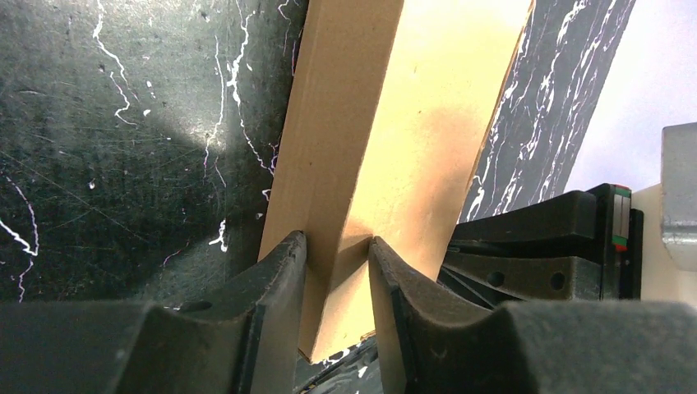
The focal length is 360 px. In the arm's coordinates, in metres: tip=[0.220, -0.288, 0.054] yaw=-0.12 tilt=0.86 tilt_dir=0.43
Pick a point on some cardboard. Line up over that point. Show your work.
Cardboard: at (405, 59)
Where the gripper would land: (336, 242)
Error right in the image ≈ 0.017 m
Error up in the image ≈ 0.071 m
Image right, in the arm's axes = (cos(yaw), sin(yaw)) = (cos(-0.12), sin(-0.12)) = (0.993, -0.120)
Image up, in the arm's axes = (-sin(yaw), cos(yaw)) = (0.120, 0.993)
Move = error right × image right + error up × image up = 0.017 × (0.993, -0.120) + 0.071 × (0.120, 0.993) = (0.025, 0.068) m
Target = tip + move = (0.220, -0.288) + (0.025, 0.068) = (0.245, -0.220) m
Distance to move = √(0.025² + 0.068²) = 0.072 m
Lined up before moving (within 0.02 m)? 0.072 ≥ 0.02, so no
